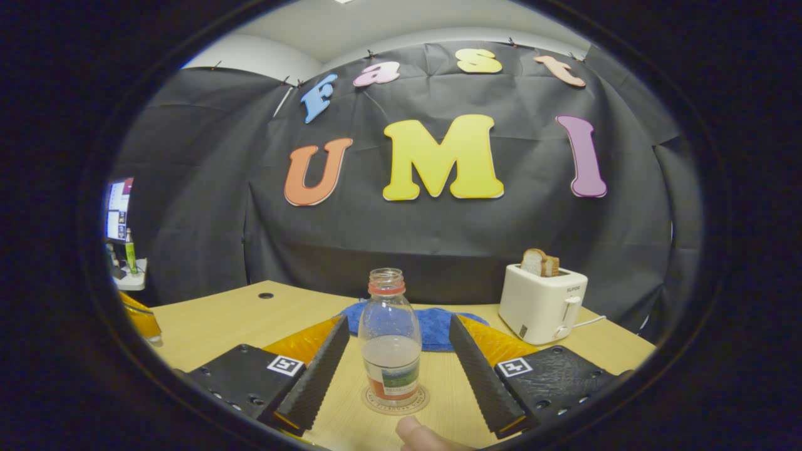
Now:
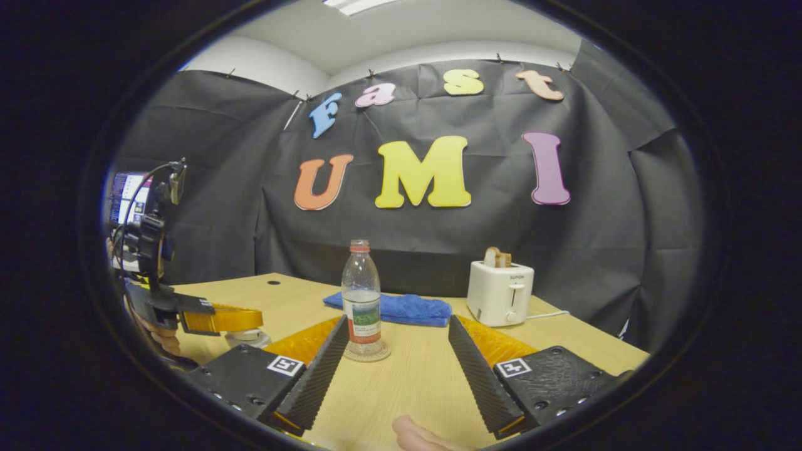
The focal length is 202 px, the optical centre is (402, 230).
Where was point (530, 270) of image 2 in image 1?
[584, 279]
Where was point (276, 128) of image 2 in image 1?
[264, 117]
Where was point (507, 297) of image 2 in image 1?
[560, 312]
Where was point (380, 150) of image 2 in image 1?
[386, 131]
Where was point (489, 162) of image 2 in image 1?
[520, 146]
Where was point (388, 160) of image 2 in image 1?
[397, 142]
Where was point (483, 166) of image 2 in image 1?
[514, 151]
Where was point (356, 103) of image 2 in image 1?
[354, 82]
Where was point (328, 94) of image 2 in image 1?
[321, 77]
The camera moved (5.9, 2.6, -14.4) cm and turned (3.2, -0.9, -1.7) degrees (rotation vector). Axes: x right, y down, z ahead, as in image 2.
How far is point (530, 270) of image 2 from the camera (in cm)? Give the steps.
In image 1: (584, 279)
Lens distortion: too large to triangulate
Depth by eye ≈ 38.9 cm
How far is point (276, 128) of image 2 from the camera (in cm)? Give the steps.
In image 1: (264, 117)
Lens distortion: too large to triangulate
Depth by eye ≈ 109.3 cm
